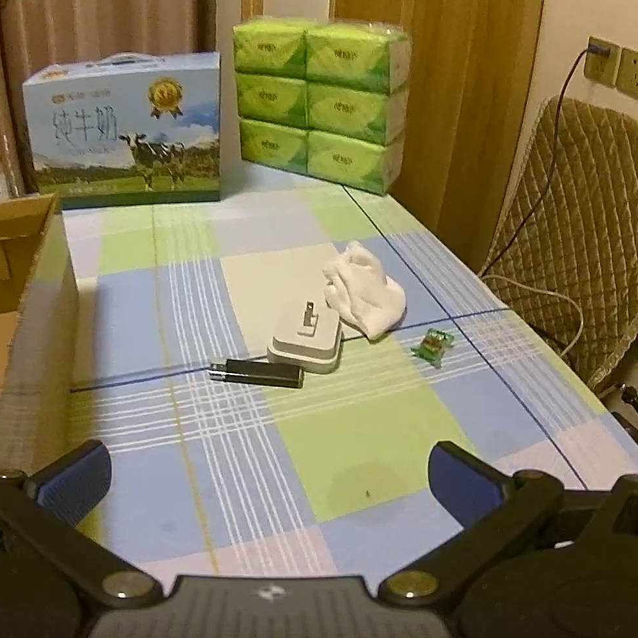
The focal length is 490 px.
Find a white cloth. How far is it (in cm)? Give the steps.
Pixel: (365, 297)
Edge pixels: (332, 259), (392, 325)
Span in the image = sqrt((392 - 332)^2 + (325 - 259)^2) = 89 px
True span: about 8.9 cm
Distance = focal length * true span / span in the image = 490 * 8.9 / 89 = 49.0 cm
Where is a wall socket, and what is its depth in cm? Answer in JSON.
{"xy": [636, 76], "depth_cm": 61.5}
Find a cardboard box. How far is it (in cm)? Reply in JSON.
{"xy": [122, 129], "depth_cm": 60.4}
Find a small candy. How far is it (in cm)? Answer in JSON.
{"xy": [437, 340], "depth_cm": 45.7}
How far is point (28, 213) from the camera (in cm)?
41.9
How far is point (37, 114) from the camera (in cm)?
56.9
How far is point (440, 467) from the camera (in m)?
0.126
